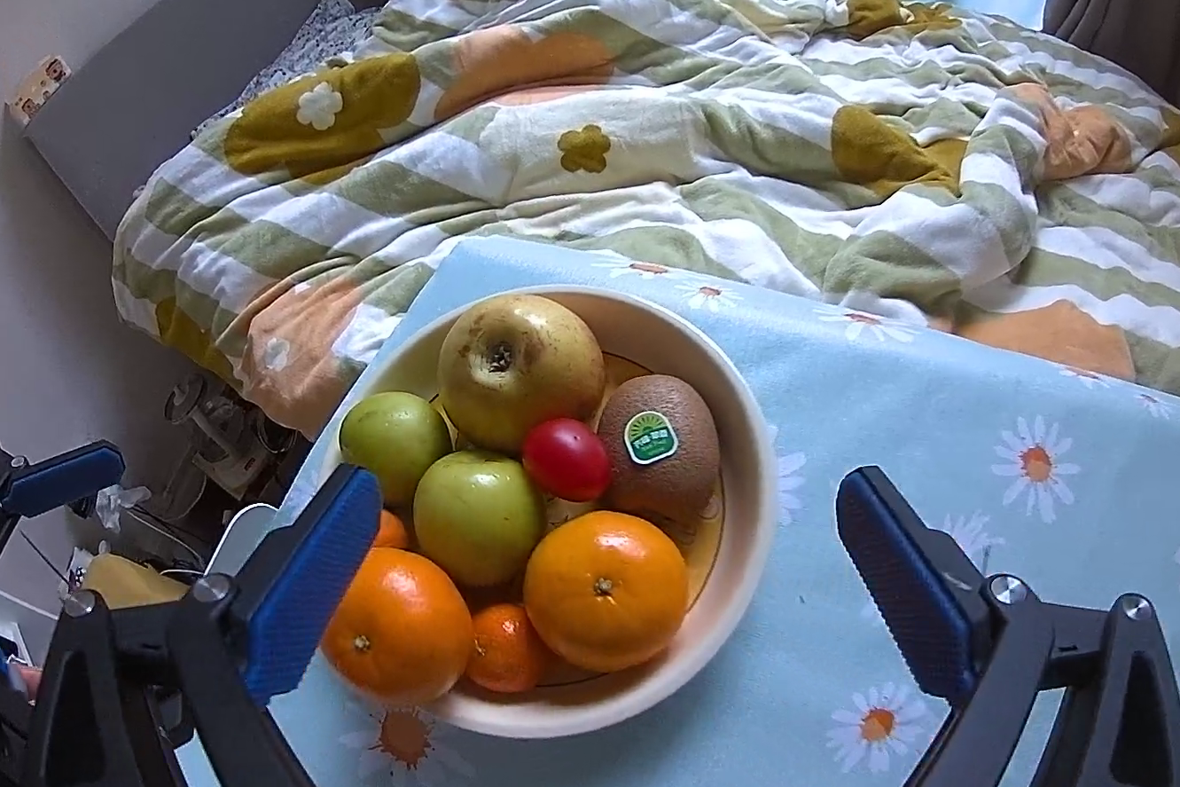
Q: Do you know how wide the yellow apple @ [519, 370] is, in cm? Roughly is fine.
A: 7 cm
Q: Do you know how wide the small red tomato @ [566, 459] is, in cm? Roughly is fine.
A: 3 cm
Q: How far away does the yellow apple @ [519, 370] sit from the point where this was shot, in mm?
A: 206 mm
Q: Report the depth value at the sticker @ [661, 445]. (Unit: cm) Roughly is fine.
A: 20 cm
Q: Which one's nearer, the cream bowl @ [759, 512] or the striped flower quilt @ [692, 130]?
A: the cream bowl
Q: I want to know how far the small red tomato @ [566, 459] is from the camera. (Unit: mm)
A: 194 mm
